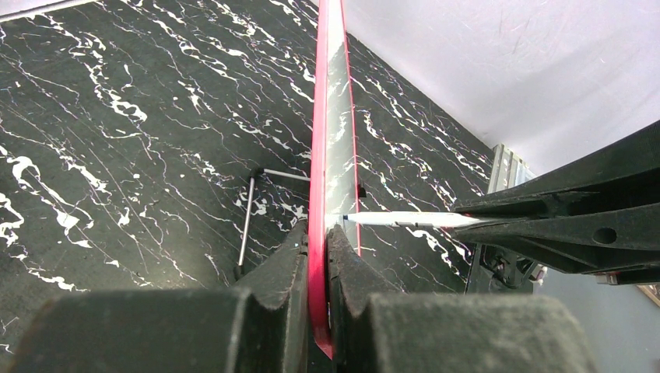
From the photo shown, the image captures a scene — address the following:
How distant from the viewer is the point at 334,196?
0.478 feet

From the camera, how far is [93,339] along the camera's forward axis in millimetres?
30

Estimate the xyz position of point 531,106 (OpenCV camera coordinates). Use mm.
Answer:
(454, -184, 729)

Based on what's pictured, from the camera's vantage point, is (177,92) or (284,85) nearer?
(177,92)

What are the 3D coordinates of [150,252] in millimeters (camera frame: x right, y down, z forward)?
(-177, 64, 341)

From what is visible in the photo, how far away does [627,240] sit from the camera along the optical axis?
15.2 cm

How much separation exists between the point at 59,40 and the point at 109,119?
13.4 cm

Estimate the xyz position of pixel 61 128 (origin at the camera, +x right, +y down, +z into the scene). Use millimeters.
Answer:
(-289, -68, 365)

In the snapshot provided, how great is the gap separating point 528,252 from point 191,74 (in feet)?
1.56

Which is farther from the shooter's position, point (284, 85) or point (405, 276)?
point (284, 85)

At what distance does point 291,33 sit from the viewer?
0.66 m

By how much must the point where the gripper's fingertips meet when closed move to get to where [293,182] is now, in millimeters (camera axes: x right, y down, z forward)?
(-41, -29, 323)

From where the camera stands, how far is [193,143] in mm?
432

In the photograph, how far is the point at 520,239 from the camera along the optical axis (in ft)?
0.67

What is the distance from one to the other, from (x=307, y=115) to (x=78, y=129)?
1.037 ft

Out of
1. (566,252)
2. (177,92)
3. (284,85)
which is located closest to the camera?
(566,252)

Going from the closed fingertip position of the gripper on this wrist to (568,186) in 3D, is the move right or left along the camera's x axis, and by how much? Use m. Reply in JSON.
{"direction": "right", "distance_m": 0.133}

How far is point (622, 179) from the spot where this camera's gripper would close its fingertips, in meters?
0.15

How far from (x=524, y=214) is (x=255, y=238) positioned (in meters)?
0.29

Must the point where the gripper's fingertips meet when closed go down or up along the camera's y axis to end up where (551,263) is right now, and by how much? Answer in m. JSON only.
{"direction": "down", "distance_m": 0.029}

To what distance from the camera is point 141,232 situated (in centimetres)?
34.7

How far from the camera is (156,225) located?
0.36 meters

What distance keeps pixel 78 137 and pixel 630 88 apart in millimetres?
905

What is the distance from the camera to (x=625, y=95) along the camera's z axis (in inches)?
25.31

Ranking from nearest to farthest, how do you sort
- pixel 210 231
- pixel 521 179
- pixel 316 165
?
pixel 316 165
pixel 210 231
pixel 521 179

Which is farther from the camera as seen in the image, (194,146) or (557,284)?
(557,284)

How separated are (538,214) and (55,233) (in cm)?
40.1
